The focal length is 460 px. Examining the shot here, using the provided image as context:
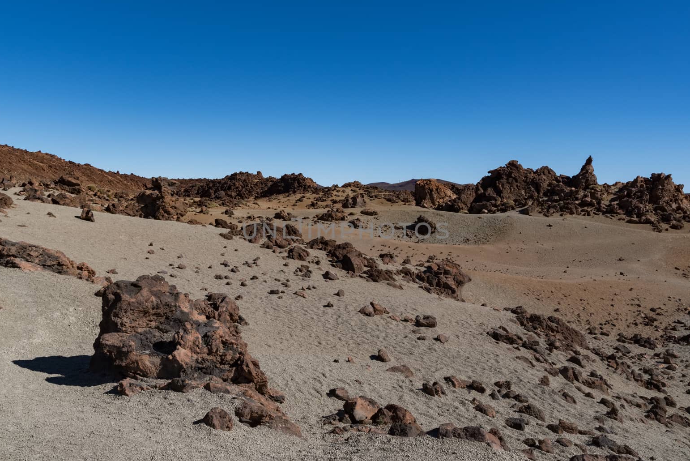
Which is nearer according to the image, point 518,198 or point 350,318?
point 350,318

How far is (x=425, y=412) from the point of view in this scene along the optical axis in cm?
822

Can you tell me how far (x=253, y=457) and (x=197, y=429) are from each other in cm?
89

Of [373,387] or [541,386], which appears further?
[541,386]

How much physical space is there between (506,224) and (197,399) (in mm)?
33013

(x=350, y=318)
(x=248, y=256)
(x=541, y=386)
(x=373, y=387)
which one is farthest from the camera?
(x=248, y=256)

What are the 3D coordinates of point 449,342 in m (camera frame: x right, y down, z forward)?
(2.86, 3.06, 12.49)

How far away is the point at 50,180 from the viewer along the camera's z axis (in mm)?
49381

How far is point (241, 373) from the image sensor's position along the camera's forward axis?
24.2 ft

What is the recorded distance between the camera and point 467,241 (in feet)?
113

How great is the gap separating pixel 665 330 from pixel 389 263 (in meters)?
11.6

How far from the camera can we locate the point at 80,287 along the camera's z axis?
38.1ft

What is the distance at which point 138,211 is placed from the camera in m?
24.5

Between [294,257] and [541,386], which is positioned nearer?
[541,386]

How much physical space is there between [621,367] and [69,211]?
2244 centimetres

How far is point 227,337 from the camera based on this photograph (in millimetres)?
7692

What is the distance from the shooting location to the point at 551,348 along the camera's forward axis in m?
13.8

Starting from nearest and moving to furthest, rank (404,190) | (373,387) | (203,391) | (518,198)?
(203,391) → (373,387) → (518,198) → (404,190)

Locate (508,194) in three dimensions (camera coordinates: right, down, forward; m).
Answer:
(15.41, -3.44, 43.20)

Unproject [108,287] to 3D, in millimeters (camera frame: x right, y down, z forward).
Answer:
(-4338, 1049, 8395)

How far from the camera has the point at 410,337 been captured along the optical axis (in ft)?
40.7

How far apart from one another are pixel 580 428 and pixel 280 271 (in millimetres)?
11288

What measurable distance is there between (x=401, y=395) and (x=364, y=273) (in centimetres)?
1012
